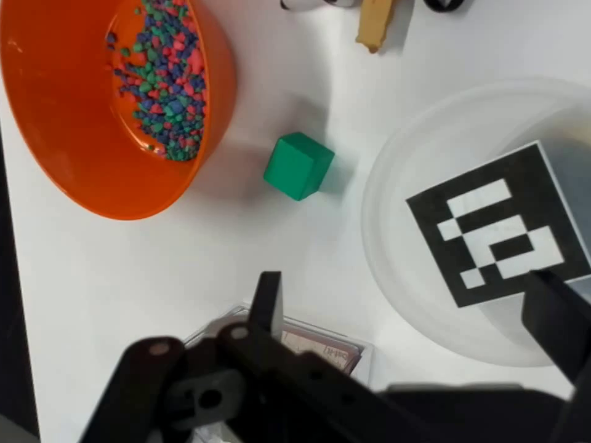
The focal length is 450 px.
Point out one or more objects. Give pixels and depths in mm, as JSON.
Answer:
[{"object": "lid", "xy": [508, 222], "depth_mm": 184}]

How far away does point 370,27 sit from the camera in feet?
0.811

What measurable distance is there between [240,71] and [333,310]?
7.11 inches

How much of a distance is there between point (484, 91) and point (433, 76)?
0.081 m

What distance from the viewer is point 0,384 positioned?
7.627 ft

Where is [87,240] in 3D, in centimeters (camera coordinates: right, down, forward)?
(-20.0, 1.8, 44.8)

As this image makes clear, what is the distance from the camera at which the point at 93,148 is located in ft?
1.150

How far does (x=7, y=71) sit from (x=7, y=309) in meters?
2.120

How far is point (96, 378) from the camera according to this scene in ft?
1.691

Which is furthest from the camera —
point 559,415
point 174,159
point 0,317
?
point 0,317

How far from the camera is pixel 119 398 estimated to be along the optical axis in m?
0.093

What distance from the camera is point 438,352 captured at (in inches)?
11.70

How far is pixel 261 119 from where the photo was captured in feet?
1.021

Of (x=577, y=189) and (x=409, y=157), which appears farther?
(x=409, y=157)

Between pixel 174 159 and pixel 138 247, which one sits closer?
pixel 174 159

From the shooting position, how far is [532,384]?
0.893 feet

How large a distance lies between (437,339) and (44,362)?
52.7cm

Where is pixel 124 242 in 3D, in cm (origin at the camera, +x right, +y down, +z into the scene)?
(-15.6, 2.0, 42.2)
